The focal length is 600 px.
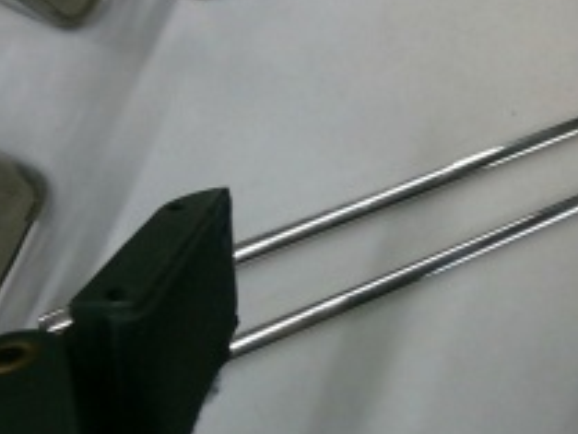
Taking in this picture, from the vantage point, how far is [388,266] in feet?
0.546

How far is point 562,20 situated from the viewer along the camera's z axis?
6.42 inches

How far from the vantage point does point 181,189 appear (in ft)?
0.599

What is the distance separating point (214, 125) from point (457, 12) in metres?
0.080

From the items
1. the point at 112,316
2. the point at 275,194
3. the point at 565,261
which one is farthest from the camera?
the point at 275,194

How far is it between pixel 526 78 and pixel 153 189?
0.114 meters

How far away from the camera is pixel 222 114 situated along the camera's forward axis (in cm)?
18.3

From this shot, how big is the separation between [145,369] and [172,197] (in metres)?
0.115

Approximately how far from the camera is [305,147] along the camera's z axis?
17.6 cm

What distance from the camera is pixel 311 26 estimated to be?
0.180 m

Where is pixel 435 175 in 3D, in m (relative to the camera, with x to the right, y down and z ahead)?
(0.042, -0.012, 0.166)

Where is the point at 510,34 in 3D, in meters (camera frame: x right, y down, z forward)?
(0.065, -0.053, 0.166)

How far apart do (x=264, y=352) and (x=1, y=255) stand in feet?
0.257

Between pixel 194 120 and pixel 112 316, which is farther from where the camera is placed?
pixel 194 120

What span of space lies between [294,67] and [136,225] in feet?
0.215

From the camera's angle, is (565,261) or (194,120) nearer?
(565,261)

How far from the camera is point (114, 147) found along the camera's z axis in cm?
18.9

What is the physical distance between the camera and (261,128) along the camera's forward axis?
180 mm

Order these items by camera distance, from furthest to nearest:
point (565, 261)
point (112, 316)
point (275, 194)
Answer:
point (275, 194) > point (565, 261) > point (112, 316)

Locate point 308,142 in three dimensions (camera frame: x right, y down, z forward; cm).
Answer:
(0.6, -2.2, 17.6)

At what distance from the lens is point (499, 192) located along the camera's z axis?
0.162 metres

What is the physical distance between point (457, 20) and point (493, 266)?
0.239ft
